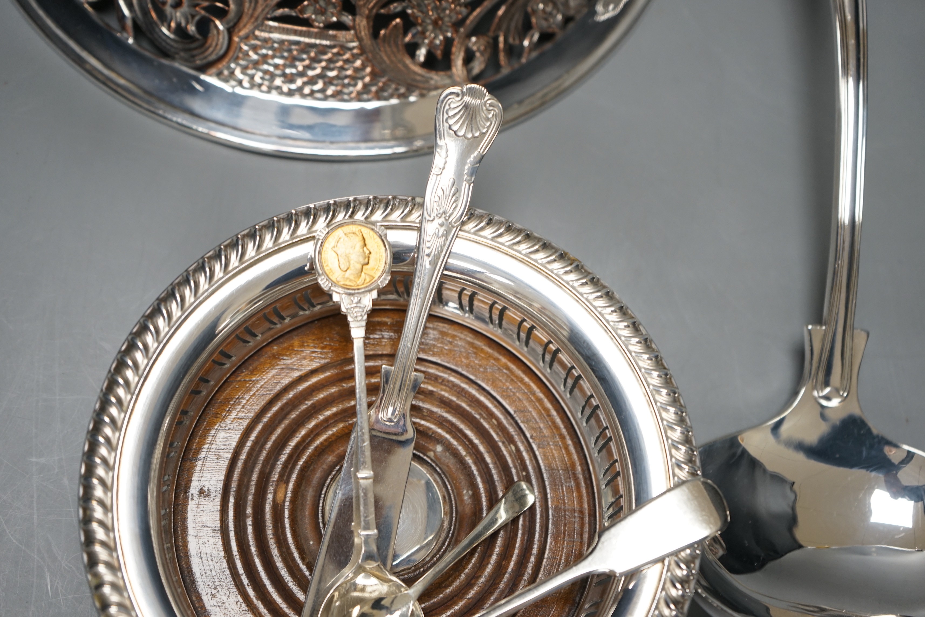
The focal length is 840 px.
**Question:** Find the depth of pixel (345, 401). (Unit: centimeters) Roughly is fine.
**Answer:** 25cm.

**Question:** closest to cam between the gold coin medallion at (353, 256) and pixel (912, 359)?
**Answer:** The gold coin medallion at (353, 256).

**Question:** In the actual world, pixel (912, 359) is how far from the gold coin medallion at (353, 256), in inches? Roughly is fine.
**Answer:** 8in.

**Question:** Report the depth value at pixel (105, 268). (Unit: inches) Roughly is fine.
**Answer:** 11in.

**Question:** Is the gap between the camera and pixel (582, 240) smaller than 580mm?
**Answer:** Yes.

